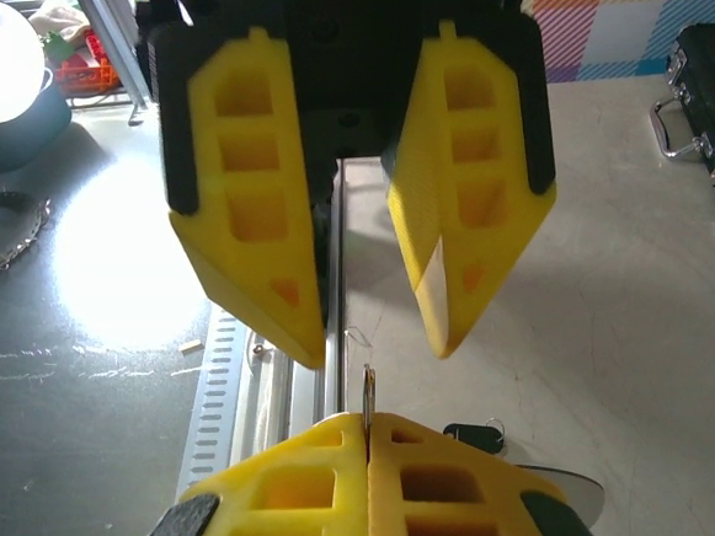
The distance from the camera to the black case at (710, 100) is 53 centimeters.
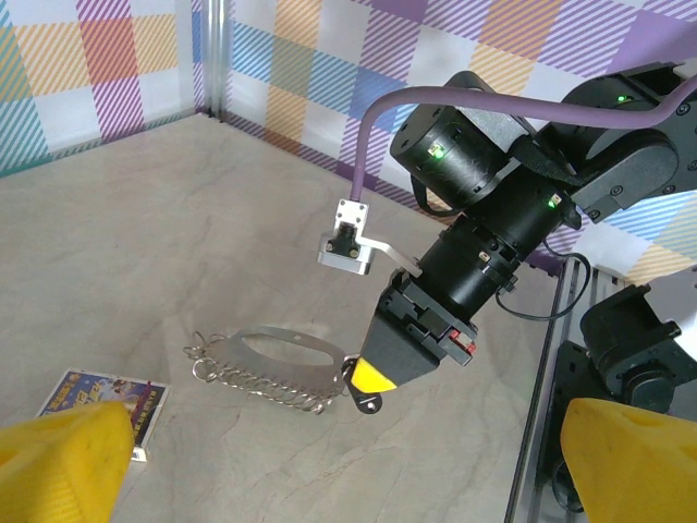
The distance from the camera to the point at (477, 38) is 62 centimeters.
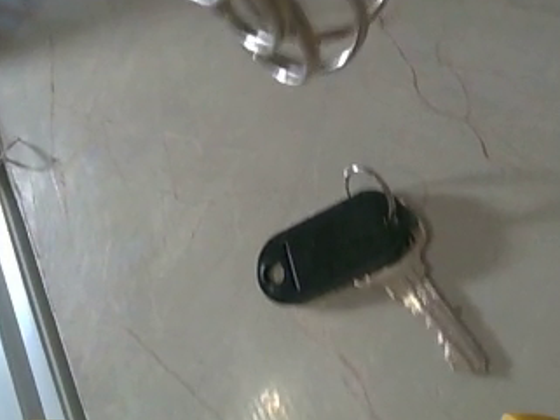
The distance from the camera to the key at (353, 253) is 19 centimeters.
